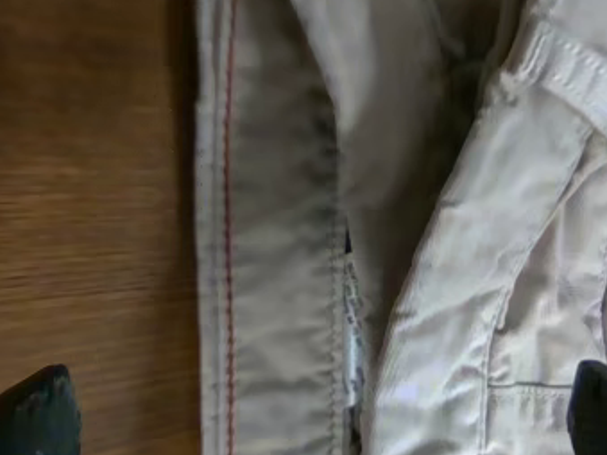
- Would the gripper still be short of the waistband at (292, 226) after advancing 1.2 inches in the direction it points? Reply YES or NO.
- YES.
